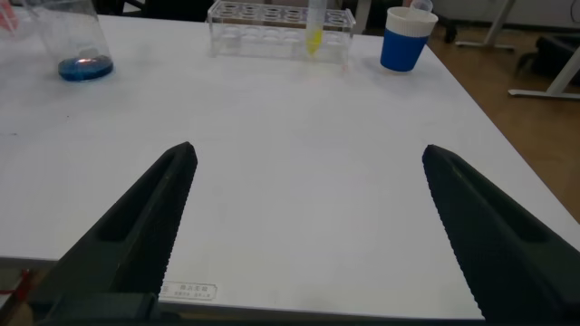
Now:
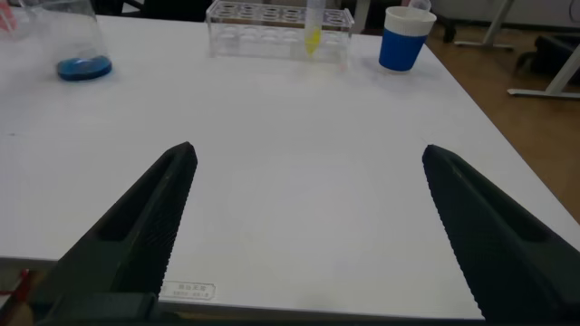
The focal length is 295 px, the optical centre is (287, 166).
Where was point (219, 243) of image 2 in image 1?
[221, 243]
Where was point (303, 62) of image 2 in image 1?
[304, 63]
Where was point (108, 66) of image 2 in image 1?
[109, 66]
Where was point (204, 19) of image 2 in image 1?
[205, 19]
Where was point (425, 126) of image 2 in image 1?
[426, 127]
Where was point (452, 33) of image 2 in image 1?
[453, 34]
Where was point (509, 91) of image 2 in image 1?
[510, 92]
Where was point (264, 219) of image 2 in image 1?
[265, 220]
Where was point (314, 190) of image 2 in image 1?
[315, 191]
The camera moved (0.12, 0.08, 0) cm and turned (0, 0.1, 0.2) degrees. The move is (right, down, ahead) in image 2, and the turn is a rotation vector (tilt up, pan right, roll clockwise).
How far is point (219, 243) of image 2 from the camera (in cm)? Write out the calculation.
Same point in image 1: (221, 243)
Lens distortion: small
Without the rotation = (221, 243) rotated by (0, -0.1, -0.2) degrees = (221, 243)
Parallax in x = 221 - 219 = 2 px, too small to triangulate
Depth by eye ≈ 24.8 cm
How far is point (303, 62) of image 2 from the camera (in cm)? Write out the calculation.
Same point in image 1: (304, 63)
Lens distortion: small
Without the rotation = (304, 63) rotated by (0, -0.1, -0.2) degrees = (303, 63)
Parallax in y = 63 - 62 = 1 px, too small to triangulate
Depth by eye ≈ 51.6 cm
